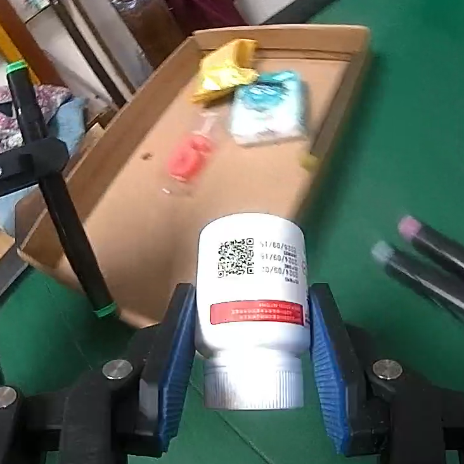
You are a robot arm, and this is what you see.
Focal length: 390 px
Q1. Is the marker nearer to the camera than the white bottle, or the other way round?
A1. the white bottle

Q2. Give your best guess for how wide the white bottle is.
A2. 31 mm

Q3. What's the camera depth reading for the green table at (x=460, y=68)?
A3. 290 mm

